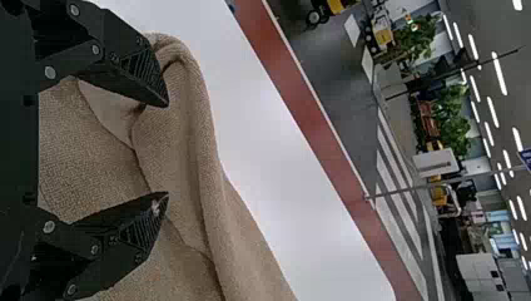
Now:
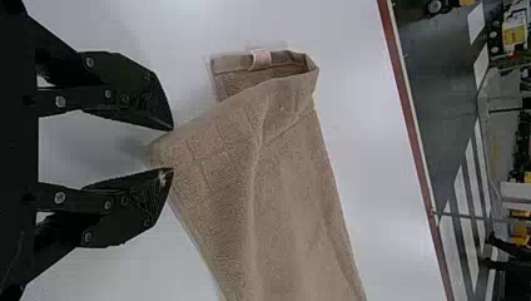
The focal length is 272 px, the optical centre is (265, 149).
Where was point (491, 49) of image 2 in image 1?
[371, 50]
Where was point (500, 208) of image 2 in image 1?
[418, 178]
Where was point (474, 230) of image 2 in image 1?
[404, 202]
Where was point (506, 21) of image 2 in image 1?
[374, 26]
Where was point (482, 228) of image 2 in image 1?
[410, 198]
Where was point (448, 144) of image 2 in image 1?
[362, 134]
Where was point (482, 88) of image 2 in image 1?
[374, 82]
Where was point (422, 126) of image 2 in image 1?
[334, 122]
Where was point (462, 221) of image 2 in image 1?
[393, 197]
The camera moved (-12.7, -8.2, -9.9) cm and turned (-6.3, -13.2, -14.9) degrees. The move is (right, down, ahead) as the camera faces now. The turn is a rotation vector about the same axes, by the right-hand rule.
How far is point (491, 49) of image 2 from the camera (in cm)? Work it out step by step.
In image 1: (371, 50)
Lens distortion: small
Corrected for the turn = (371, 50) rotated by (6.3, 13.2, 14.9) degrees = (491, 44)
Shift in y = 44 - 49 = -5 px, too small to triangulate
Estimated depth ~ 683.3 cm
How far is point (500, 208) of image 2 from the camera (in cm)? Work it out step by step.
In image 1: (418, 178)
Lens distortion: small
Corrected for the turn = (418, 178) rotated by (6.3, 13.2, 14.9) degrees = (499, 204)
Shift in y = 204 - 208 = -4 px, too small to triangulate
Estimated depth ~ 614.0 cm
